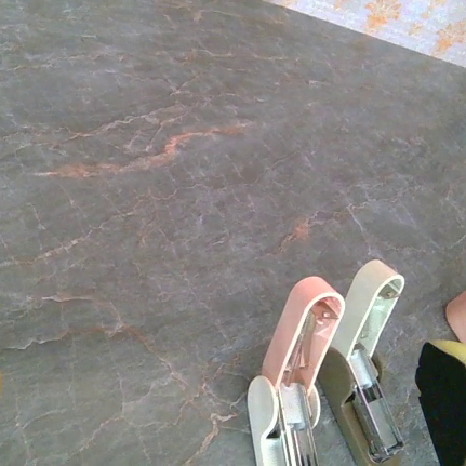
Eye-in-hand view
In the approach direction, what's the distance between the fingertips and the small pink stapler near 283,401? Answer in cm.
7.6 centimetres
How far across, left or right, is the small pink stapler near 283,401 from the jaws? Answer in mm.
right: 38 millimetres
